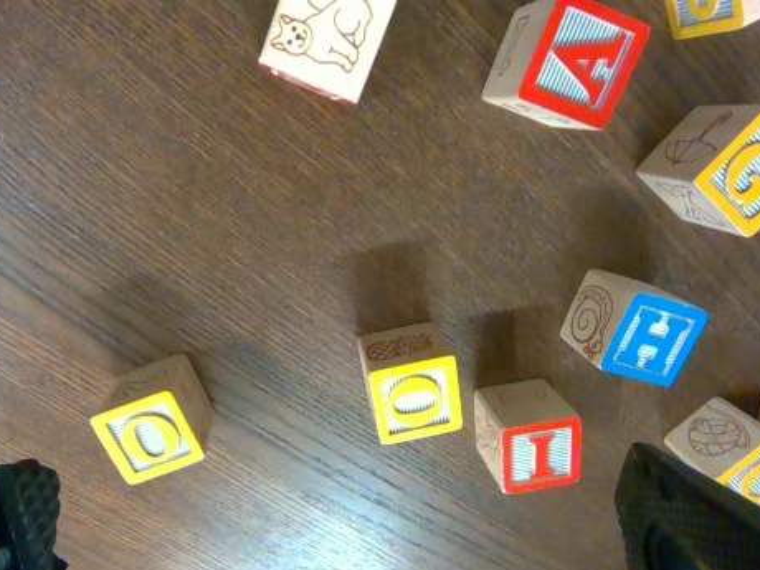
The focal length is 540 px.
### The cube is on the left or the right of the end effector? Use a full sentence.
The cube lies to the gripper's right.

### What is the remaining forward travel for the fingers to reach the cube? Use a full sentence.
In the gripper's forward direction, the gap from the tips to the cube measures 10 cm.

